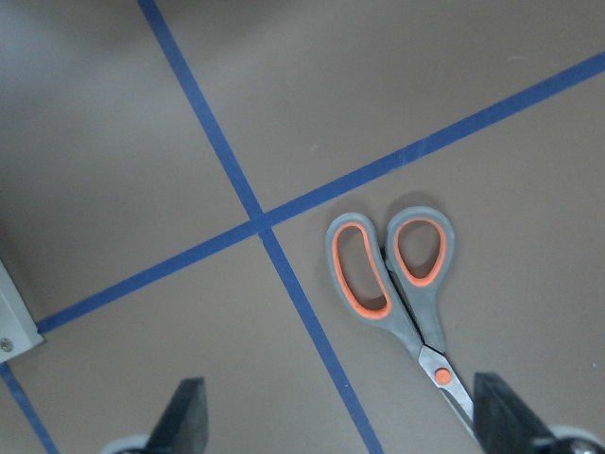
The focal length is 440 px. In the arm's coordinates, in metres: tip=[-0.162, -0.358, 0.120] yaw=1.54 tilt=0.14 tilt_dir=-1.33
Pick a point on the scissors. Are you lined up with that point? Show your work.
Scissors: pixel (408, 314)
Where the gripper would land: (350, 291)
Offset right in the image ≈ 0.037 m
Offset up in the image ≈ -0.016 m
Image right, in the arm's axes = (cos(yaw), sin(yaw)) = (cos(1.54), sin(1.54)) = (0.031, 1.000)
Image up, in the arm's axes = (-sin(yaw), cos(yaw)) = (-1.000, 0.031)
Move = offset right · image right + offset up · image up = 0.037 · (0.031, 1.000) + (-0.016) · (-1.000, 0.031) = (0.017, 0.037) m
Goal = tip + move = (-0.162, -0.358) + (0.017, 0.037) = (-0.145, -0.321) m
Distance to move = √(0.017² + 0.037²) = 0.041 m
Lined up (within 0.02 m)? 0.041 ≥ 0.02, so no
